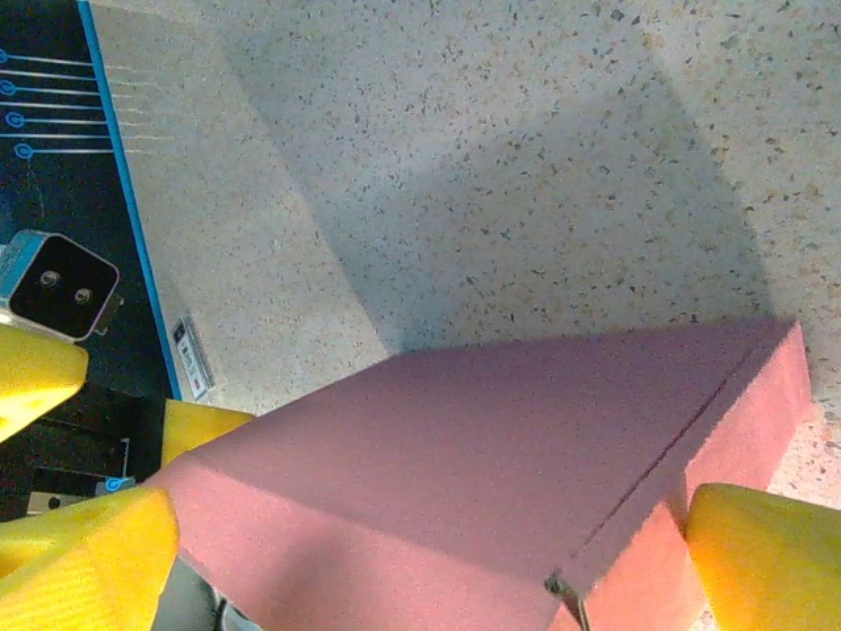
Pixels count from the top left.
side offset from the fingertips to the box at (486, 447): right 0.6 inches
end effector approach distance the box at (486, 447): 1.2 inches
